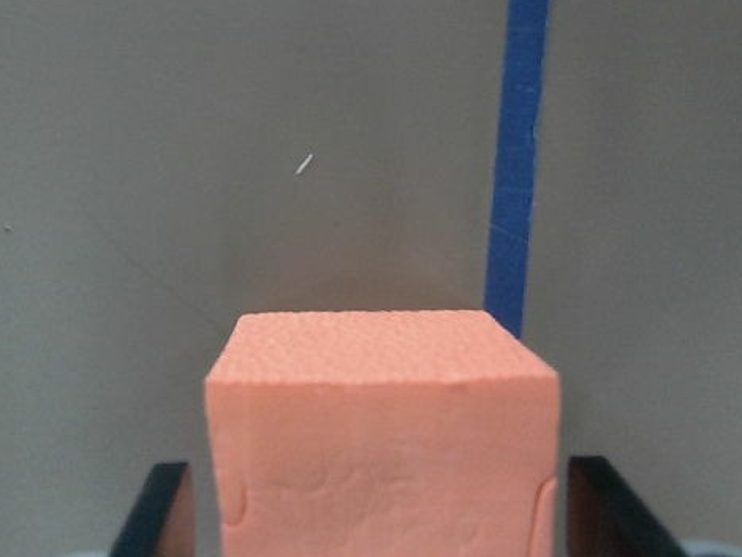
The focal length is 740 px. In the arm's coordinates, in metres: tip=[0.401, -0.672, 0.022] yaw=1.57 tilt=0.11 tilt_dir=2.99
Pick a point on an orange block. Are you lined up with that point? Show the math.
Orange block: at (383, 440)
Where the gripper would land: (376, 486)
Gap right in the picture ≈ -0.001 m
Gap up in the picture ≈ 0.022 m
Picture right, in the arm's axes = (cos(yaw), sin(yaw)) = (cos(1.57), sin(1.57)) = (0.001, 1.000)
Picture up, in the arm's axes = (-sin(yaw), cos(yaw)) = (-1.000, 0.001)
Move = gap right × picture right + gap up × picture up = -0.001 × (0.001, 1.000) + 0.022 × (-1.000, 0.001) = (-0.022, -0.001) m
New position = tip + move = (0.401, -0.672) + (-0.022, -0.001) = (0.379, -0.673) m
Distance to move = √((-0.022)² + (-0.001)²) = 0.022 m
Lined up (within 0.02 m)? 0.022 ≥ 0.02, so no
